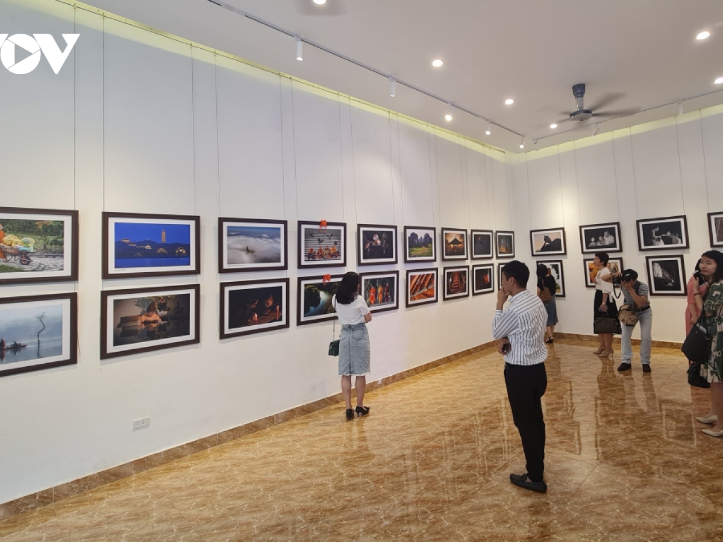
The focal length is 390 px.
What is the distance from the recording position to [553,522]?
3.21m

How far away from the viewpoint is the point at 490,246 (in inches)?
422

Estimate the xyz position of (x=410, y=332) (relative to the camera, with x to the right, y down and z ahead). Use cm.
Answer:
(113, 136, 846)

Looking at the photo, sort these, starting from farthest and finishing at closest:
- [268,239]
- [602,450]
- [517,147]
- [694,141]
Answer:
[517,147] → [694,141] → [268,239] → [602,450]

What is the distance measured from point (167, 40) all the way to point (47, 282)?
11.6ft

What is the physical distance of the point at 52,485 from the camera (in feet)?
15.2

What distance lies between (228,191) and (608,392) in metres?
7.02

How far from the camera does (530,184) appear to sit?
11.5m

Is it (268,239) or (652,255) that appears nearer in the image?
(268,239)

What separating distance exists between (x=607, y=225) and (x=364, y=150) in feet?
23.0

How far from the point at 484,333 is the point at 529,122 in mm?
5583

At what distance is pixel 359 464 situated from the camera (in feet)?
15.4

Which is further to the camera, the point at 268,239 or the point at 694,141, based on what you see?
the point at 694,141

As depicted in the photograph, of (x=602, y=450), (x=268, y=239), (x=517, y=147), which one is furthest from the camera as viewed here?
(x=517, y=147)

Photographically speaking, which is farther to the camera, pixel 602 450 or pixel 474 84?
pixel 474 84

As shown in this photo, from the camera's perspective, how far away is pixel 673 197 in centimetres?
867

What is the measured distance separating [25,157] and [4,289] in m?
1.43

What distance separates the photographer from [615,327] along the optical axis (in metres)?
7.93

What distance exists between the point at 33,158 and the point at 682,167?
12112 mm

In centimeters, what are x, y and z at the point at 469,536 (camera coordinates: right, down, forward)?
(93, 225, 319)

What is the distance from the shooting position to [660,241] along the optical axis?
8.86 m

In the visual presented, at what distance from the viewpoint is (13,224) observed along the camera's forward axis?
4589 mm

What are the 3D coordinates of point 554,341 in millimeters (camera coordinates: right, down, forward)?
(5638, 2052, 10562)
